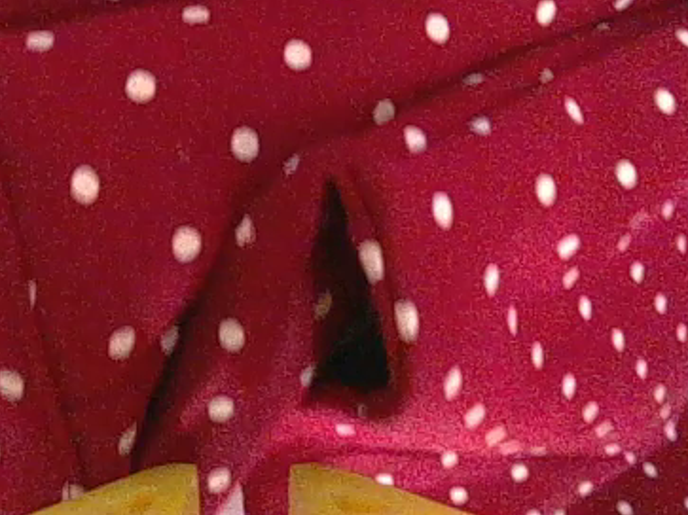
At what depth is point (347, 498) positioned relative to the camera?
81 mm

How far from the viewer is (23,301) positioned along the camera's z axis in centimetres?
8.6

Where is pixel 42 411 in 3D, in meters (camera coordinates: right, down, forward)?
(-0.038, 0.019, 0.090)

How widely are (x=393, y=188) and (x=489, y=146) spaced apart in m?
0.016

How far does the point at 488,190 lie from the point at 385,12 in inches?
1.00

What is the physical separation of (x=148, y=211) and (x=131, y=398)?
0.079 feet

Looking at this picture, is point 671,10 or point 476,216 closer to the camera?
point 476,216

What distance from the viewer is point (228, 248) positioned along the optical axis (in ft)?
0.288

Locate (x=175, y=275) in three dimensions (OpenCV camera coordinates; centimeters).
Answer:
(-2.0, 0.2, 8.5)

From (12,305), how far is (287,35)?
0.153 feet

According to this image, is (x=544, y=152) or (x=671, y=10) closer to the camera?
(x=544, y=152)

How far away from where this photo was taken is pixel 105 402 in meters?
0.089

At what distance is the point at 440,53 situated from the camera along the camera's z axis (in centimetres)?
9.6

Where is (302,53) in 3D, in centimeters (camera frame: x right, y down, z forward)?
(-0.5, -2.4, 8.8)

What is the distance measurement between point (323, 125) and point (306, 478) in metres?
0.041

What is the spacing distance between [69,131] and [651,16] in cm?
8.9

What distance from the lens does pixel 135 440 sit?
0.310ft

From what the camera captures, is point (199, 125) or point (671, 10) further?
point (671, 10)

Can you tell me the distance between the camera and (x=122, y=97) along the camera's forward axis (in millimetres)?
81

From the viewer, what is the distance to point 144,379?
0.090 metres

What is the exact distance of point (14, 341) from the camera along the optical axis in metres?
0.087
